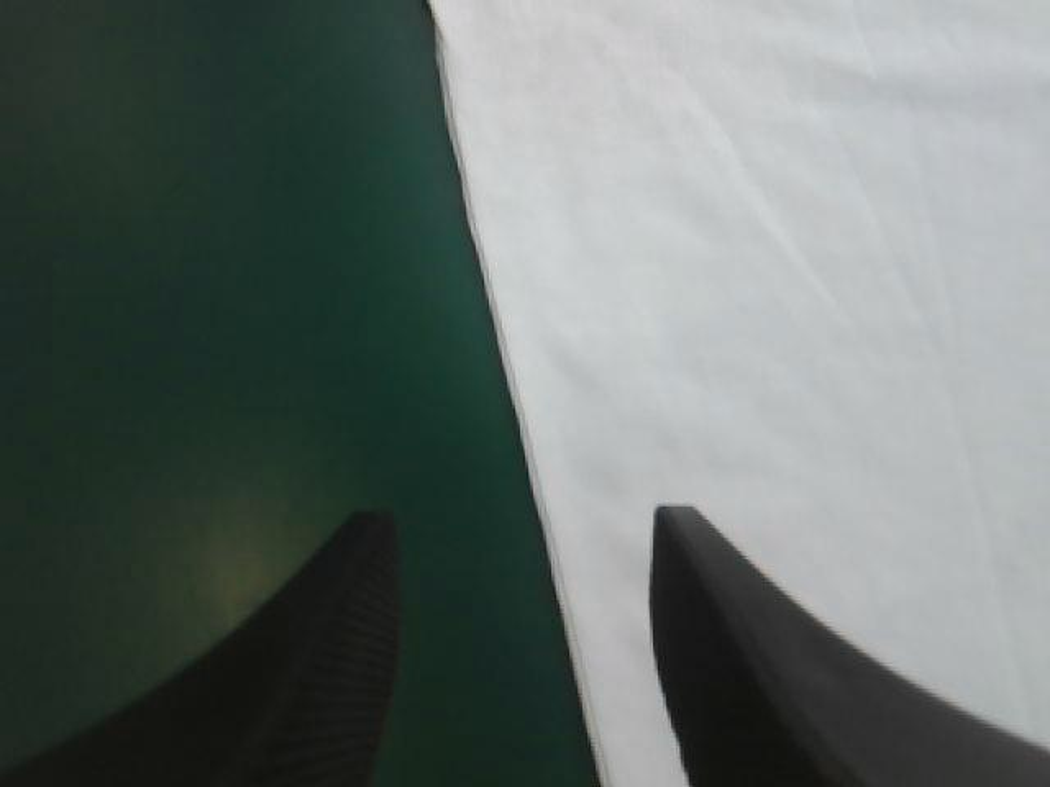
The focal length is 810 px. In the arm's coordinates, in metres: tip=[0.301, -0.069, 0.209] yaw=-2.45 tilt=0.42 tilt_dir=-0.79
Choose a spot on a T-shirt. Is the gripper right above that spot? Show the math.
T-shirt: pixel (786, 295)
Going straight down, the gripper lands at: (539, 482)
Gap right in the image ≈ 0.077 m
Gap up in the image ≈ 0.056 m
Image right, in the arm's axes = (cos(yaw), sin(yaw)) = (cos(-2.45), sin(-2.45)) = (-0.770, -0.638)
Image up, in the arm's axes = (-sin(yaw), cos(yaw)) = (0.638, -0.770)
Move = gap right × image right + gap up × image up = 0.077 × (-0.770, -0.638) + 0.056 × (0.638, -0.770) = (-0.024, -0.092) m
Goal = tip + move = (0.301, -0.069) + (-0.024, -0.092) = (0.277, -0.161) m
Distance to move = √((-0.024)² + (-0.092)²) = 0.095 m
Lined up (within 0.02 m)? 0.095 ≥ 0.02, so no
